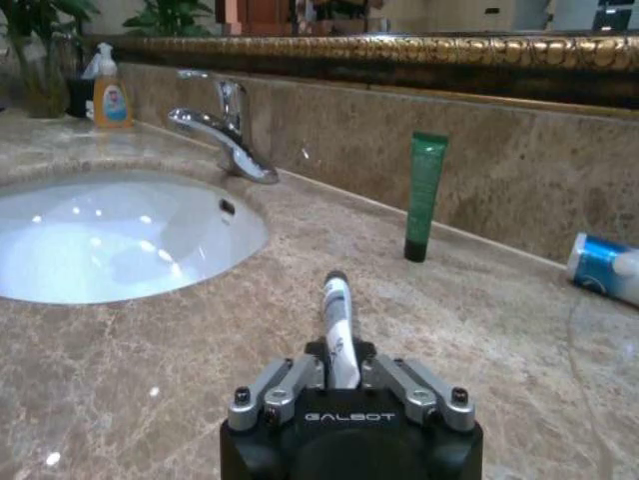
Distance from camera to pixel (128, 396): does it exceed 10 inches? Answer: No.
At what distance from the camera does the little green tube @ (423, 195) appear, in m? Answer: 0.328 meters.
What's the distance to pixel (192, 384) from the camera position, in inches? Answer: 7.7 inches.
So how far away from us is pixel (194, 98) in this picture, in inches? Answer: 30.7 inches.
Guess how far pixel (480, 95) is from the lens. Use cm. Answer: 39.2 centimeters.
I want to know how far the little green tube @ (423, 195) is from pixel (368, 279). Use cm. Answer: 8.6 centimeters.
